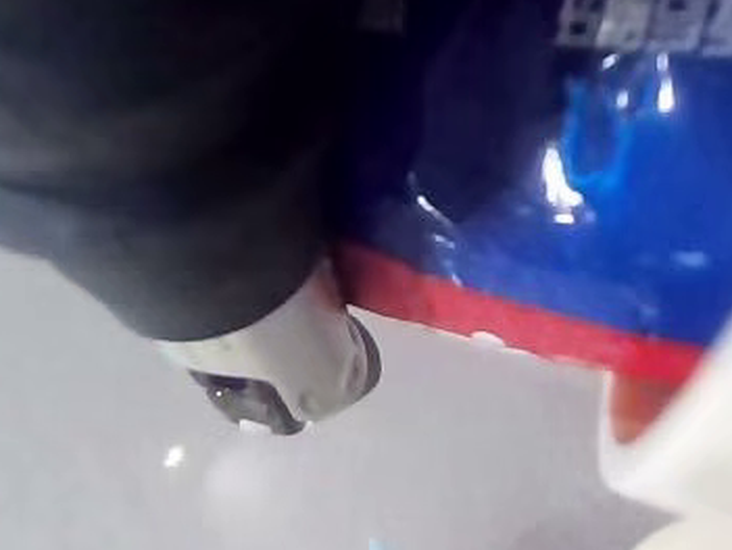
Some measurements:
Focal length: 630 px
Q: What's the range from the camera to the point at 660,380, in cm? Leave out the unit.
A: 7.4
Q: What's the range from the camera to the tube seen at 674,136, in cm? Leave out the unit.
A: 6.5
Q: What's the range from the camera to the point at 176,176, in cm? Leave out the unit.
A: 6.6
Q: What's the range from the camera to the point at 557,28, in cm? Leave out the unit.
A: 6.7
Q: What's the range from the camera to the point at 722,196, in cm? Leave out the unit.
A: 6.5
